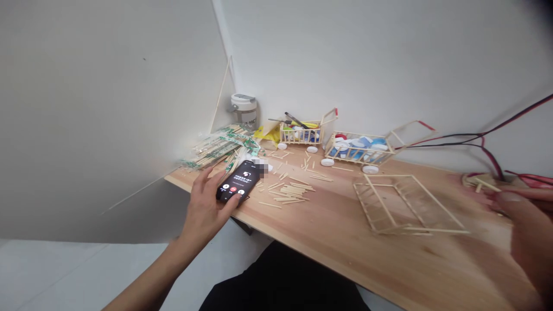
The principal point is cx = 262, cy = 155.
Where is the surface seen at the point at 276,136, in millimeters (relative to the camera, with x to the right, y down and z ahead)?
(49, -90, 479)

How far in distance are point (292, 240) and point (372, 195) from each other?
0.190 meters

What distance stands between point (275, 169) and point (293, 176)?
0.178ft

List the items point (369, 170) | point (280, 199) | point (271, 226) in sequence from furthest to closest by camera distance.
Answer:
point (369, 170) > point (280, 199) > point (271, 226)

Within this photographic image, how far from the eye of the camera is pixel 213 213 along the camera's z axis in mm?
231

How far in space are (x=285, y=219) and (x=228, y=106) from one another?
45.5 centimetres

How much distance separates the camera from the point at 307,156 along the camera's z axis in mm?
428

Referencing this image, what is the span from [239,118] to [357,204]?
50.0cm

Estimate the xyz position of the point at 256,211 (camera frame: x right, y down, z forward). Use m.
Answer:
(-0.013, 0.161, 0.294)

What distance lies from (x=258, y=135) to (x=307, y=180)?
0.784 feet

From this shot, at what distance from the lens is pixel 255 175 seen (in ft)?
1.195

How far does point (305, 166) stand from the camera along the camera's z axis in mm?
393

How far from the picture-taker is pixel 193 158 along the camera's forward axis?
15.17 inches

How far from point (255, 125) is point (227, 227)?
2.253 ft

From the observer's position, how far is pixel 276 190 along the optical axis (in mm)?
332

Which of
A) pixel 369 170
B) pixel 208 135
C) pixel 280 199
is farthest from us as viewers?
pixel 208 135

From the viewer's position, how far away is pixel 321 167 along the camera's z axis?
387 millimetres

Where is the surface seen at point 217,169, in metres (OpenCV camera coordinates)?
(-0.134, 0.054, 0.412)

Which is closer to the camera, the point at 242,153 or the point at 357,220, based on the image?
the point at 357,220

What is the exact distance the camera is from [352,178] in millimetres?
349

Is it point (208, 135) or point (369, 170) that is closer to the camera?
point (369, 170)

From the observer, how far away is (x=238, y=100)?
416 mm
